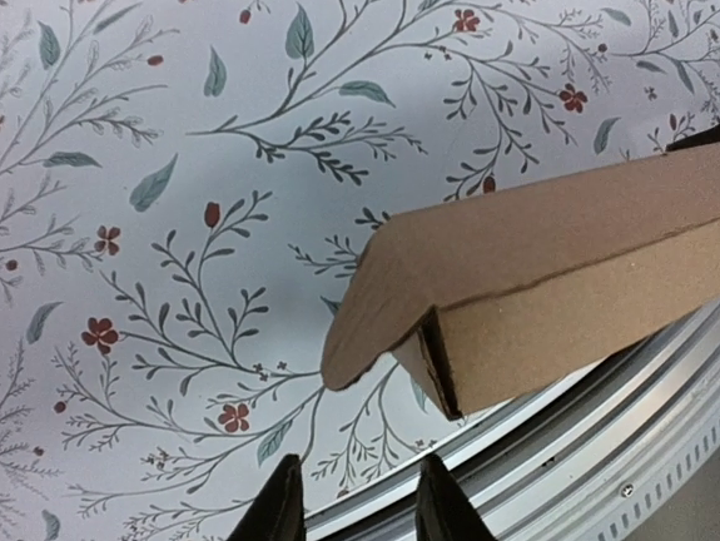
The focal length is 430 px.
Input: Guess how far the surface at [582, 402] is from the lens. Answer in mm. Leave out the unit.
Output: 224
Input: Which object has the greater depth, the surface at [446, 397] or the surface at [560, 442]?
Output: surface at [560, 442]
Input: How far from the camera would you say the surface at [336, 61] is in mm? Leave out the unit.
Output: 189
Input: The surface at [560, 442] is how far from the surface at [264, 170] in mm? Leave out the unit.
Output: 218
Input: Give the depth of the surface at [264, 170] relative to the camera. Answer in mm. Leave out the unit.
Output: 188
Input: Depth of the surface at [471, 43] from the viewer in mm? Leave out the unit.
Output: 197
Input: Need depth of the surface at [338, 127] from the camera. Answer in mm. Leave out the unit.
Output: 191
